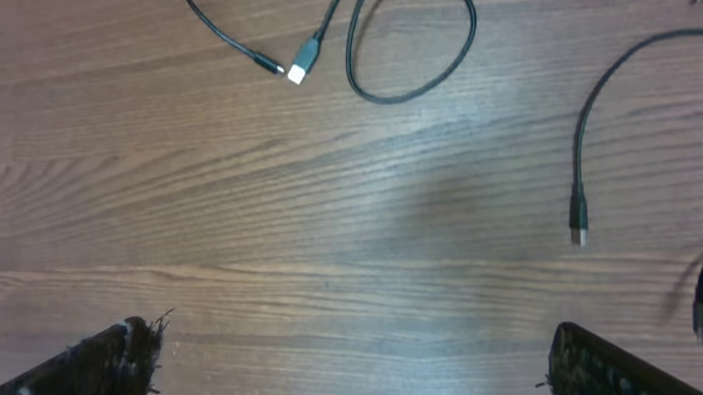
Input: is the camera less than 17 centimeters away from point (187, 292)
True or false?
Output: false
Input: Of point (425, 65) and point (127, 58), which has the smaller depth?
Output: point (425, 65)
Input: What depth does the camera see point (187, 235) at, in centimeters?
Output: 41.0
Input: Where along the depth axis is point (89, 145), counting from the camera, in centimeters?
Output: 42.9
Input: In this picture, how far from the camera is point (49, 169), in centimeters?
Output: 44.3
